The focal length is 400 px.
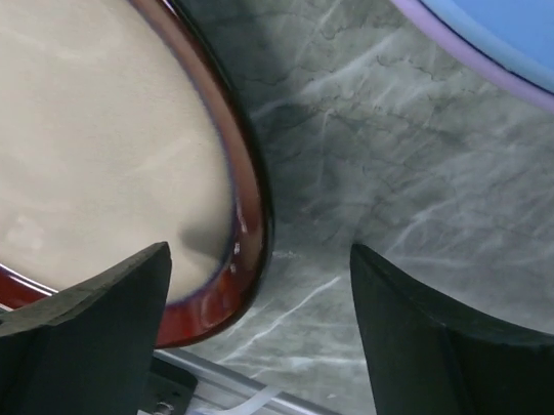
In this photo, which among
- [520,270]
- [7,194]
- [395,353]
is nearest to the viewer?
[395,353]

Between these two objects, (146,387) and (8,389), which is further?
(146,387)

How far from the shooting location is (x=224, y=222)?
147 mm

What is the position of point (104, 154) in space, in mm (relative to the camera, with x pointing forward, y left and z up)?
(147, 63, 20)

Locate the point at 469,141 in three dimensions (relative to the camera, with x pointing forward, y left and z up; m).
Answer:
(0.113, -0.054, 0.018)

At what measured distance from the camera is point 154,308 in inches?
5.06

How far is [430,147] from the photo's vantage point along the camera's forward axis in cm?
11.7

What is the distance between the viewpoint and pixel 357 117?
11.7cm

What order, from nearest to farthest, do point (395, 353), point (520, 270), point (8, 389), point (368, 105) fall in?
1. point (8, 389)
2. point (395, 353)
3. point (368, 105)
4. point (520, 270)

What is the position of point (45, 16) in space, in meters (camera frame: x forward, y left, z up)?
(0.118, 0.070, 0.057)

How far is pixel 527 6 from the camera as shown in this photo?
0.232 ft

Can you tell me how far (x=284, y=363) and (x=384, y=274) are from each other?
128 mm

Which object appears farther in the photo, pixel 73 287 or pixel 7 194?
pixel 7 194

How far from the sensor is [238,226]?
0.142 metres

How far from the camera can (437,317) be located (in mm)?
81

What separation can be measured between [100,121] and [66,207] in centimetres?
5.5

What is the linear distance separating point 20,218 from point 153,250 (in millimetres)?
97

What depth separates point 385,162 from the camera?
12.4 cm

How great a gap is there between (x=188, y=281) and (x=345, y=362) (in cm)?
8.9

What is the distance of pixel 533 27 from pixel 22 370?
0.339ft

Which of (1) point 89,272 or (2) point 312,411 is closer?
(1) point 89,272

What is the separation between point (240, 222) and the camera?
0.457ft

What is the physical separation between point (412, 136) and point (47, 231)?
166 mm
